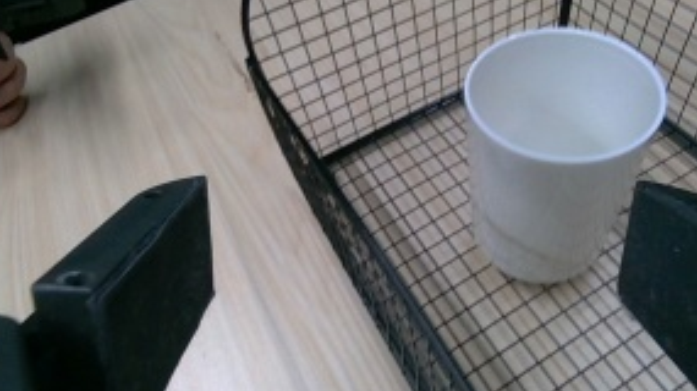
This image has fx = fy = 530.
Query: If the camera pans left, does the cup @ (x=563, y=86) leave the frame later or earlier than whatever is at the centre right now?
[A] earlier
[B] later
Result: A
Query: Someone sharing the camera's viewpoint is told to glance toward the basket @ (x=534, y=343). With 12 o'clock straight ahead, should they glance nearer 3 o'clock or 9 o'clock?
[A] 9 o'clock
[B] 3 o'clock
Result: B
